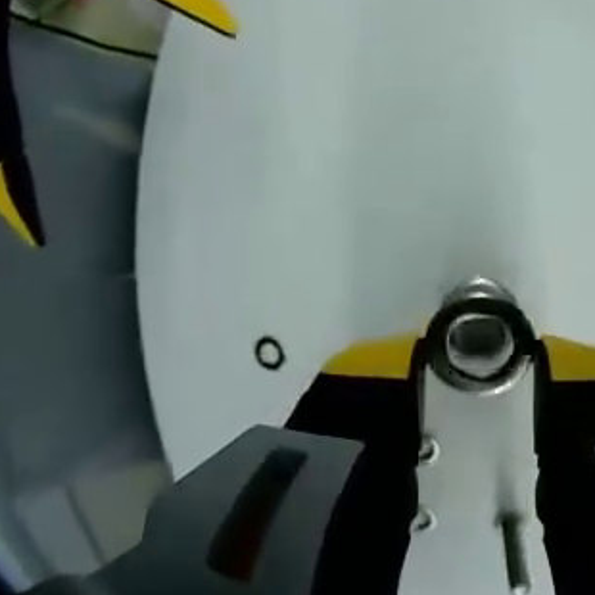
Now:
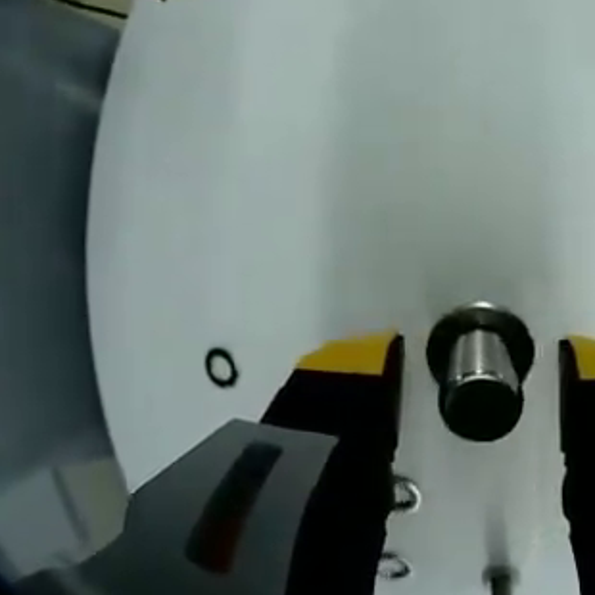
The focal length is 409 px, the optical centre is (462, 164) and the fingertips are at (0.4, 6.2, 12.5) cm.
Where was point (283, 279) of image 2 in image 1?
[317, 280]
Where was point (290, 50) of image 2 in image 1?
[310, 90]
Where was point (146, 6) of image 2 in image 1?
[174, 47]
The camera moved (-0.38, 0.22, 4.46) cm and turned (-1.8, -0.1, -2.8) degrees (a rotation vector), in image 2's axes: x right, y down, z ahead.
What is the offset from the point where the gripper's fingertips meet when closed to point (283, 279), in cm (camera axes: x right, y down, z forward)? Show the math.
In image 1: (317, 280)
Lens distortion: too large to triangulate
Estimated depth ≈ 14.7 cm
Right of the camera ≈ -7.2 cm
Down from the camera ≈ 4.6 cm
From the fingertips = (right, down, depth) - fingertips = (-7.2, 4.6, 14.7) - (0.4, 6.2, 12.5) = (-7.6, -1.6, 2.2) cm
If I closed now, would that point be between the fingertips? no
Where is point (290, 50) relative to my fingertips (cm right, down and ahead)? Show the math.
In image 1: (310, 90)
Lens distortion: too large to triangulate
Estimated depth ≈ 17.1 cm
Right of the camera ≈ -7.9 cm
Down from the camera ≈ -5.3 cm
From the fingertips = (right, down, depth) - fingertips = (-7.9, -5.3, 17.1) - (0.4, 6.2, 12.5) = (-8.3, -11.5, 4.6) cm
If I closed now, would that point be between the fingertips? no
